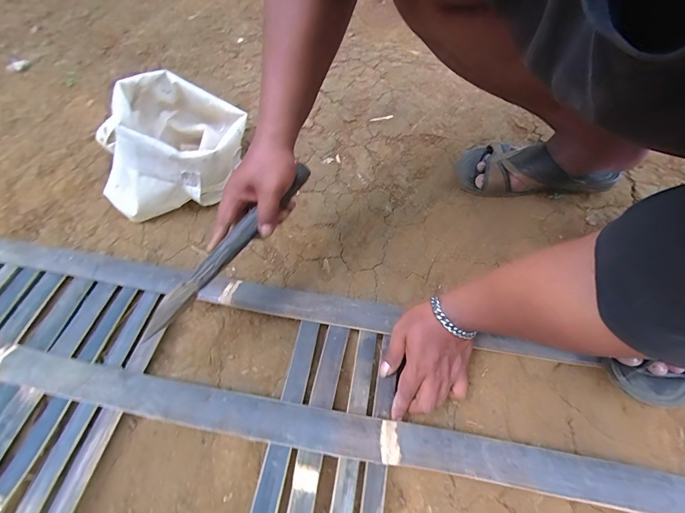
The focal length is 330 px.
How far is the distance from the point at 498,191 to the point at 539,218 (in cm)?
8.1

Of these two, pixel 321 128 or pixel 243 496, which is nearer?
pixel 243 496

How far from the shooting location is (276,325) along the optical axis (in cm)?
49.1

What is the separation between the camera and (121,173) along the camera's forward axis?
1.695 feet

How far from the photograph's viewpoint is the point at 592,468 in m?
0.364

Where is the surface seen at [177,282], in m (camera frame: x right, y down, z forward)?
(-0.254, 0.040, 0.504)

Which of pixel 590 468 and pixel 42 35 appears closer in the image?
pixel 590 468

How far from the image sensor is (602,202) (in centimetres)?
56.2

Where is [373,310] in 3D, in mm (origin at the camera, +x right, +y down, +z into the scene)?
(45, 77, 471)

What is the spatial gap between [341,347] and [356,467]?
5.53 inches

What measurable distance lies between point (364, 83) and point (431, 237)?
1.448 feet

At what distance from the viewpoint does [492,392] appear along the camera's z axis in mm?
433

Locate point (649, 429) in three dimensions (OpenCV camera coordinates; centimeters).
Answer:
(38.2, 21.6, 40.7)

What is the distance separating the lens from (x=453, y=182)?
59.6cm

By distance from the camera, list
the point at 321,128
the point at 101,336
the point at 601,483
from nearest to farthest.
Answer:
the point at 601,483
the point at 101,336
the point at 321,128

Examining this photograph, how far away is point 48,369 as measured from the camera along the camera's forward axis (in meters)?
0.424

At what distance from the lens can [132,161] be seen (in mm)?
489

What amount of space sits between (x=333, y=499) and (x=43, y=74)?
3.665 ft

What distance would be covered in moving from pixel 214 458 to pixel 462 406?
1.061 ft

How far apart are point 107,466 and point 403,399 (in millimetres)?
370

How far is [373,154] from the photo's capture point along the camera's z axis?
0.642 meters

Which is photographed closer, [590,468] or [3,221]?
[590,468]

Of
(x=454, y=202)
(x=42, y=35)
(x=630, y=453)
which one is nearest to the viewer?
(x=630, y=453)
